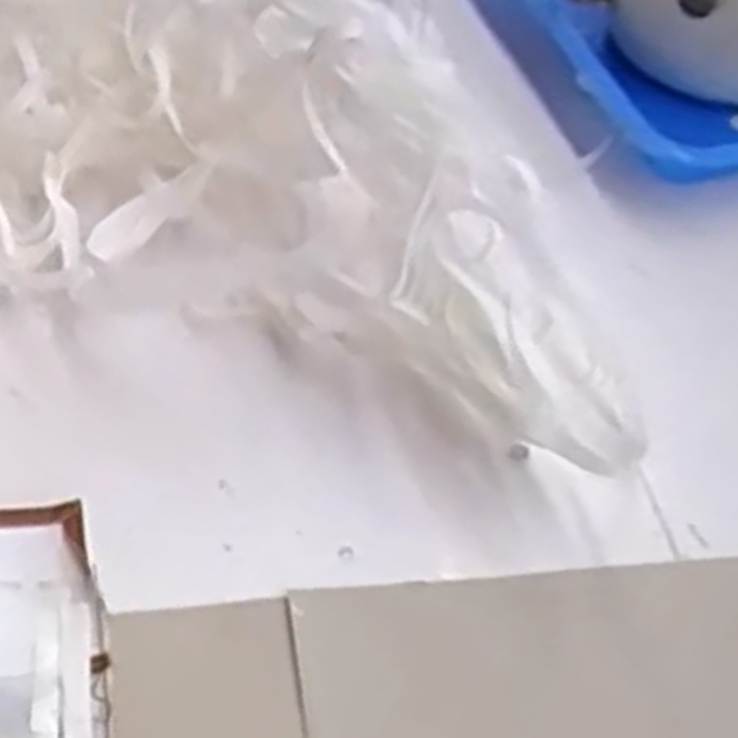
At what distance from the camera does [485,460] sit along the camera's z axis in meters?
0.483

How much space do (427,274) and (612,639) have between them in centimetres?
15.0

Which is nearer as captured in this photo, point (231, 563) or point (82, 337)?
point (231, 563)

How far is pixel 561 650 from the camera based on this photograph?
413mm

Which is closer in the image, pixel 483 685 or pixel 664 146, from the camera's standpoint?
pixel 483 685

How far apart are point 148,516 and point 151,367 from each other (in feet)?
0.278

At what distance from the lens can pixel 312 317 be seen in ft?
1.688

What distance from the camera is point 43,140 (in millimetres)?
573

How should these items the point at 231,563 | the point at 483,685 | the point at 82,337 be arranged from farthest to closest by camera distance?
the point at 82,337 → the point at 231,563 → the point at 483,685

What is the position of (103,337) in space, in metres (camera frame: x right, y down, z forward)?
(-0.114, -0.013, 0.529)

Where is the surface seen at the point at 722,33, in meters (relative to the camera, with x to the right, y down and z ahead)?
(0.154, -0.146, 0.592)

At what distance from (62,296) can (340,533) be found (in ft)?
0.566

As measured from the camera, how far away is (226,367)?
0.519 metres

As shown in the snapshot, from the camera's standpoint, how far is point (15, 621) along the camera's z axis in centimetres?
41.0

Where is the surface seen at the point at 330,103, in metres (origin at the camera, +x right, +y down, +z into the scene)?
(-0.017, -0.107, 0.521)

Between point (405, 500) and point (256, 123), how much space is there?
0.602ft

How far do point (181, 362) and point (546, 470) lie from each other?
0.513 ft

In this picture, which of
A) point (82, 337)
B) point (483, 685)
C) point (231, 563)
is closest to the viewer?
point (483, 685)

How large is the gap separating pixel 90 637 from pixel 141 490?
2.83 inches

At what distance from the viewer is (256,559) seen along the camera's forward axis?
446 mm

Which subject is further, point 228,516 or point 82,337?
point 82,337

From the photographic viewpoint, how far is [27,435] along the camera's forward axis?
48.2 cm

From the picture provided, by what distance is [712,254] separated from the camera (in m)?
0.567
